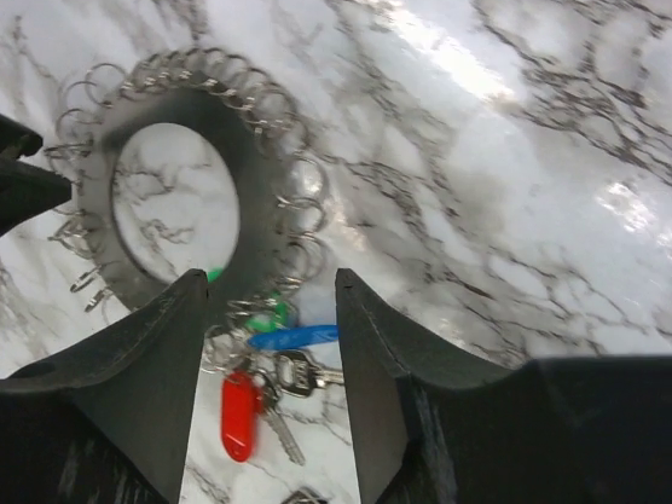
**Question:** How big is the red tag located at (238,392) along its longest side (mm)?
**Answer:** 48mm

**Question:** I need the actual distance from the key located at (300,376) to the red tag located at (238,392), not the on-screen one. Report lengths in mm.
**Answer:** 36mm

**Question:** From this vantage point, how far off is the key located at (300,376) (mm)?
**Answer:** 231mm

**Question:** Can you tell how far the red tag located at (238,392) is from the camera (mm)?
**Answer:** 244mm

